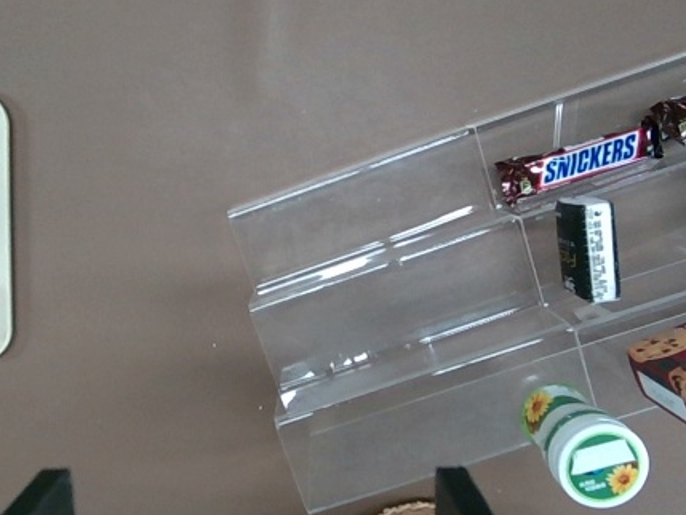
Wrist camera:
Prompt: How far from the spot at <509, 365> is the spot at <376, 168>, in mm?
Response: approx. 203 millimetres

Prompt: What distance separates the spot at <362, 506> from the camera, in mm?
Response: approx. 625 millimetres

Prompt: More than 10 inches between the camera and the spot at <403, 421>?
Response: yes

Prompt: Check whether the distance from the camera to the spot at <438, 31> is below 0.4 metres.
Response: no

